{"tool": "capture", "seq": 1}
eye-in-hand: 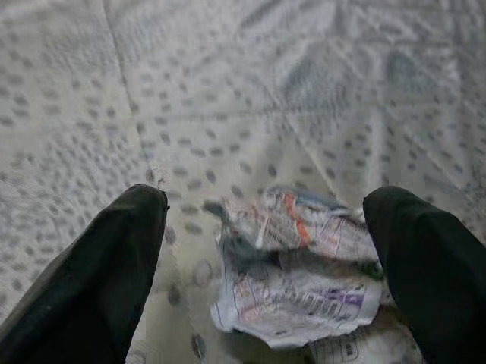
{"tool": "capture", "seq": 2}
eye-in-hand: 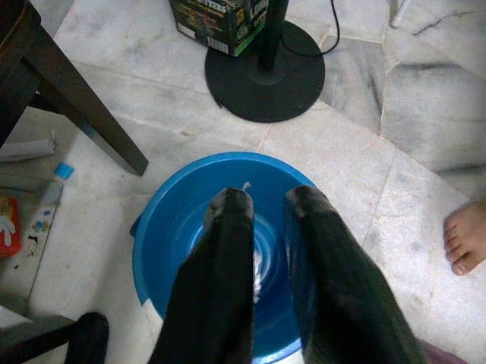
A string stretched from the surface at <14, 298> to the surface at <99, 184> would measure 0.26 meters.
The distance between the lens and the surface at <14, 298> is 0.59 meters.
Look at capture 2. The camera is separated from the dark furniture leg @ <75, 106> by 0.36 meters.
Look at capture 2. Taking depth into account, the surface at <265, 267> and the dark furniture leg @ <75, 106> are 0.43 meters apart.
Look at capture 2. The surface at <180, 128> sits 0.69 meters from the camera.
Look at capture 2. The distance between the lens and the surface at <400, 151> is 0.70 meters.
